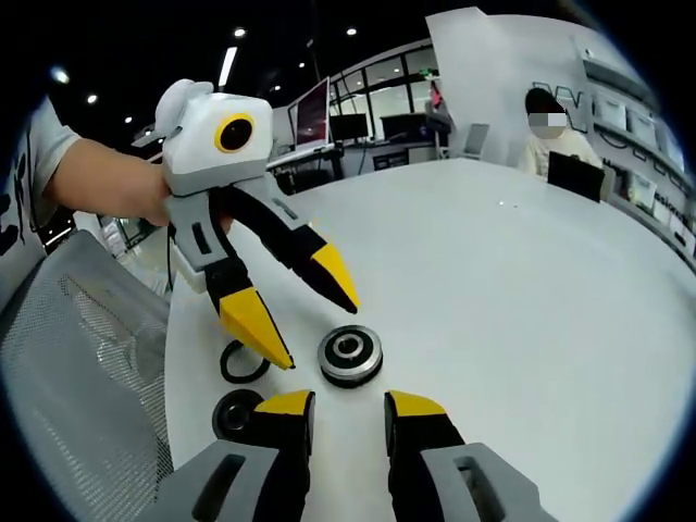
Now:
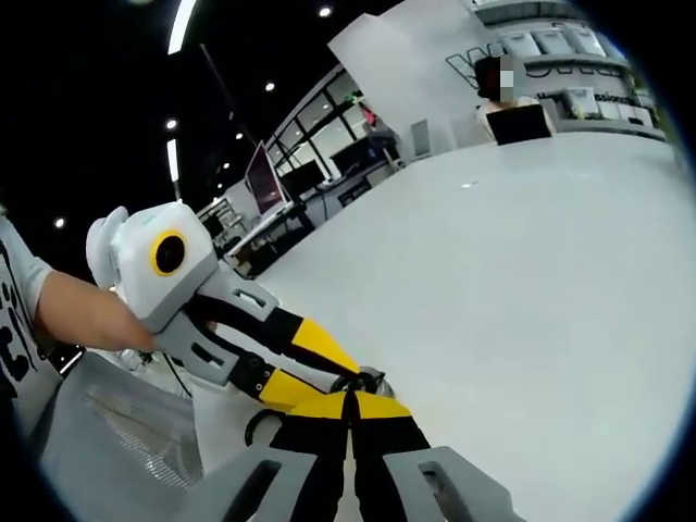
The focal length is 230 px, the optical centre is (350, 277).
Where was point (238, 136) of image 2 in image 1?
[301, 65]
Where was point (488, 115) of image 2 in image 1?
[552, 153]
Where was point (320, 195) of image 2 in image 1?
[359, 148]
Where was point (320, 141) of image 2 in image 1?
[377, 99]
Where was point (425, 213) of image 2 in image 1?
[458, 210]
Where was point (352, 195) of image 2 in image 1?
[388, 160]
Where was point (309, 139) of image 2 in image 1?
[367, 93]
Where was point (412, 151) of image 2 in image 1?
[462, 147]
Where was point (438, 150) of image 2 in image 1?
[487, 158]
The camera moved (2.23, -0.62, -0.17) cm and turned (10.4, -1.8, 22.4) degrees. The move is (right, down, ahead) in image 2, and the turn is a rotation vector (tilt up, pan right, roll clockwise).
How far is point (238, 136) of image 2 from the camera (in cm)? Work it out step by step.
In image 1: (301, 65)
Lens distortion: too large to triangulate
Depth ≈ 300.0 cm
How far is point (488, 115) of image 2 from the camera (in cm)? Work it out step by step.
In image 1: (552, 153)
Lens distortion: too large to triangulate
Depth ≈ 51.9 cm
